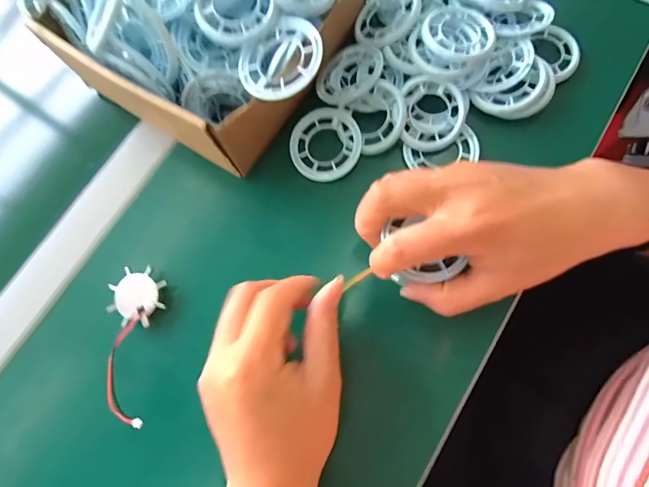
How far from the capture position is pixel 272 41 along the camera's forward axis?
0.246m

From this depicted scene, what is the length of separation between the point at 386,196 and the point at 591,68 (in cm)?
23.7

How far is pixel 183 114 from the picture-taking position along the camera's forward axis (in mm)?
234

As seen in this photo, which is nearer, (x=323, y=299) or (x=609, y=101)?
(x=323, y=299)

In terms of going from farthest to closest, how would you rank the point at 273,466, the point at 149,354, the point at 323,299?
the point at 149,354 > the point at 323,299 > the point at 273,466

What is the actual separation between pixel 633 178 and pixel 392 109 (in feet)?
0.532

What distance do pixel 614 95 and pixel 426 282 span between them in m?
0.235

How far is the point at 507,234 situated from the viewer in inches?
7.57

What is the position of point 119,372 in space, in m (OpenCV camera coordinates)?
(-0.154, 0.096, 0.272)

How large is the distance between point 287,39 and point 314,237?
14.3cm

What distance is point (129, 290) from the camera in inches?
10.63

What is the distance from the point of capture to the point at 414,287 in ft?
0.750

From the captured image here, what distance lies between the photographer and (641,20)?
0.310 m

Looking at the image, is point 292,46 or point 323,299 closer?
point 323,299

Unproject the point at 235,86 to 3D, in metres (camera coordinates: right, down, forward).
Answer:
(-0.062, -0.109, 0.251)

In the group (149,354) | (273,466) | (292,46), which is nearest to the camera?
(273,466)

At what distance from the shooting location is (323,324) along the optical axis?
21.5 cm

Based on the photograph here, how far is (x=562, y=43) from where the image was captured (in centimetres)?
30.2

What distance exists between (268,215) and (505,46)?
0.233 m

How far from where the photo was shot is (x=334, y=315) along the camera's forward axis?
0.719 ft

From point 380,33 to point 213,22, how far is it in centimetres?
13.2

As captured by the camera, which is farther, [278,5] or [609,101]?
[609,101]

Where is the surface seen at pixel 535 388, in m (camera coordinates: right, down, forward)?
(0.199, 0.136, 0.342)
